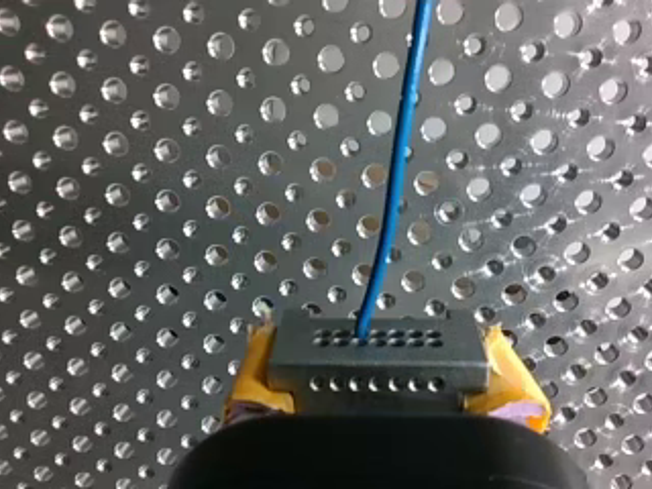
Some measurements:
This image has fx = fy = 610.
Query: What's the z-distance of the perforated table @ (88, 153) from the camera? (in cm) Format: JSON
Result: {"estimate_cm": 24.7}
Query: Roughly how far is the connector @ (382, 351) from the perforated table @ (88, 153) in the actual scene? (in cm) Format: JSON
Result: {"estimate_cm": 17.5}
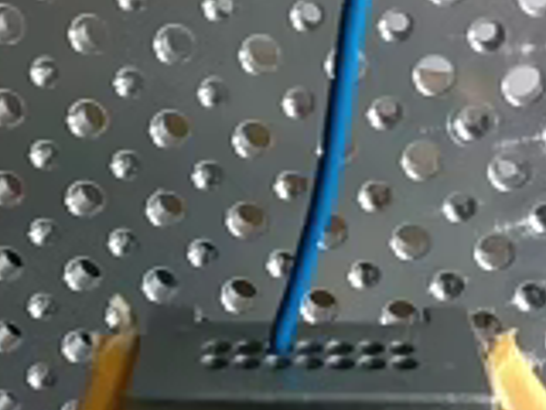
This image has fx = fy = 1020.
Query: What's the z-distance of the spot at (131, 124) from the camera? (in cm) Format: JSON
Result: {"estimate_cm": 24.5}
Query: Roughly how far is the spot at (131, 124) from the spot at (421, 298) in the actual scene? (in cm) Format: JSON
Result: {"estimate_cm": 8.2}
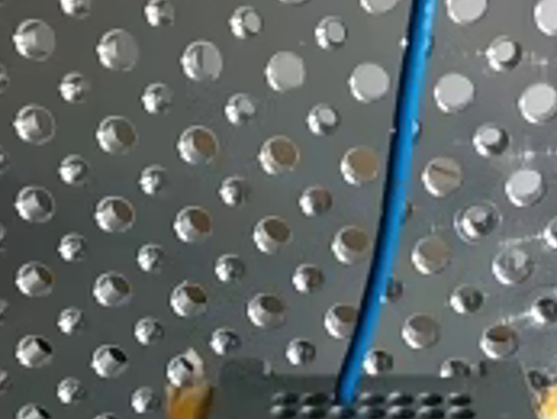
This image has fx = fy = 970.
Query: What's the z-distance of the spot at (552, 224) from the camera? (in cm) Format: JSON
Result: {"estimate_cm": 23.3}
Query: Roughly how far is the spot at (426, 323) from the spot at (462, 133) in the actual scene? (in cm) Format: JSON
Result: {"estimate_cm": 5.0}
